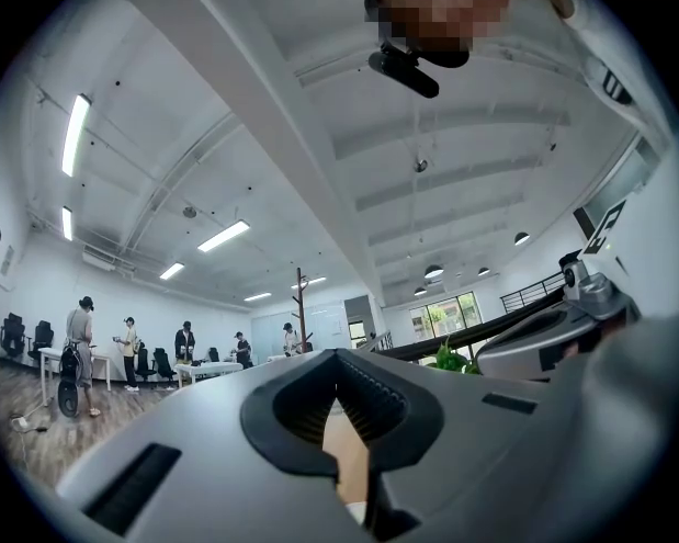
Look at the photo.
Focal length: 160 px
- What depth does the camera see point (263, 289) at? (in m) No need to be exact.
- 6.42 metres.
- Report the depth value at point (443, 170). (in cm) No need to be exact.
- 285 centimetres.
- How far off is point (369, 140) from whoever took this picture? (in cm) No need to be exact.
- 217 centimetres.
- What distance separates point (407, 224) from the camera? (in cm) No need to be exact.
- 437 centimetres.
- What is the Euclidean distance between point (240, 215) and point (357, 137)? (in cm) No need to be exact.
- 272 centimetres.
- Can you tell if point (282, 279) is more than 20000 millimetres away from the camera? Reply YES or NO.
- NO.
